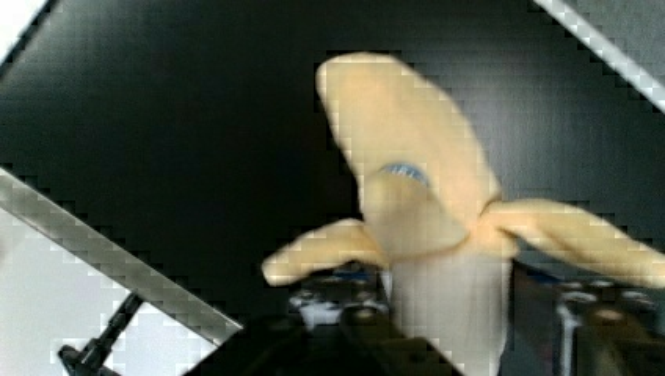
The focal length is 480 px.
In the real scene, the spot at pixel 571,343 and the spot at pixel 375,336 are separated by 53 mm, point to point.
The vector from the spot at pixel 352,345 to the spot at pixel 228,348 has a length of 25 mm.
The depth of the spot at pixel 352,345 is 101 mm.
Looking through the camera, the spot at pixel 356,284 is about 128 mm away.
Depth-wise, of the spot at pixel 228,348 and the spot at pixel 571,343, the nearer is the spot at pixel 228,348.
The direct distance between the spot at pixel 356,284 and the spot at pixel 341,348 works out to 24 mm.
